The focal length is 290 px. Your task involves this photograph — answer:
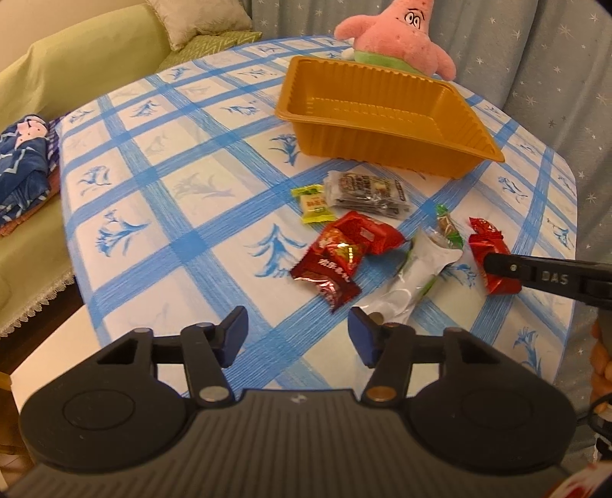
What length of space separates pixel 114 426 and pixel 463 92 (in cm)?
82.1

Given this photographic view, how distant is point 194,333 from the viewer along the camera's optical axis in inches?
3.55

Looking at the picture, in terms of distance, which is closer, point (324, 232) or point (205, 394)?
point (205, 394)

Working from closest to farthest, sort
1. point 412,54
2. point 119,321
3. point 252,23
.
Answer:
point 119,321
point 412,54
point 252,23

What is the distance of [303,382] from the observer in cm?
18.1

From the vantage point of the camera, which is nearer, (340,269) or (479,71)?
(340,269)

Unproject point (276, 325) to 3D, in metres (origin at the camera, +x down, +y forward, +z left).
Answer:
(0.061, 0.205, 0.016)

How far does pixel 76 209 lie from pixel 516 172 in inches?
25.12

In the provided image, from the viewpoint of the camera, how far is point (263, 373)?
183mm

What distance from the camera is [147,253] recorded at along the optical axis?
23.1 centimetres

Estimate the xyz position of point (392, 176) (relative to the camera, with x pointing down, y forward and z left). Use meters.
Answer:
(-0.078, 0.320, -0.112)

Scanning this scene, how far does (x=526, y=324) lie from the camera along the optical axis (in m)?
0.211

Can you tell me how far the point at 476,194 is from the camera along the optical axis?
1.048ft

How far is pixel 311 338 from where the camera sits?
0.201m

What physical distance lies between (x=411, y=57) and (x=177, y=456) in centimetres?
57.0

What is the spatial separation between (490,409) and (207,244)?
0.236 m

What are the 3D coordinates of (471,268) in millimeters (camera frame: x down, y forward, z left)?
(26, 249, -175)

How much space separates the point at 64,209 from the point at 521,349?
20.87 inches

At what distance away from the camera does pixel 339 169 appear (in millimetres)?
317

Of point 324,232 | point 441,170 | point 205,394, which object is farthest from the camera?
point 441,170

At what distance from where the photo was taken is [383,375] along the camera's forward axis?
6.7cm

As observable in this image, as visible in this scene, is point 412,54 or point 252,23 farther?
point 252,23

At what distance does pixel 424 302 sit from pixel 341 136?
188mm
